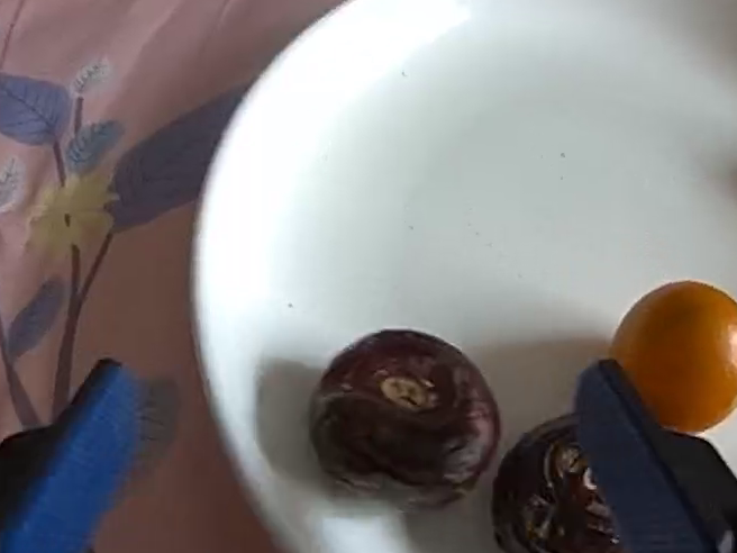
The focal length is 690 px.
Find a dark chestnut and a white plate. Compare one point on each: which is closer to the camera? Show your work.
Dark chestnut: at (400, 410), depth ≈ 13.9 cm
White plate: at (507, 142), depth ≈ 22.0 cm
Compare the depths: 13.9 < 22.0
Answer: dark chestnut
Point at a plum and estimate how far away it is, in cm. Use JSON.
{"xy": [551, 517], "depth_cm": 12.4}
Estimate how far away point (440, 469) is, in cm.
13.3
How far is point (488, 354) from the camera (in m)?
0.175
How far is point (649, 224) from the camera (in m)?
0.200
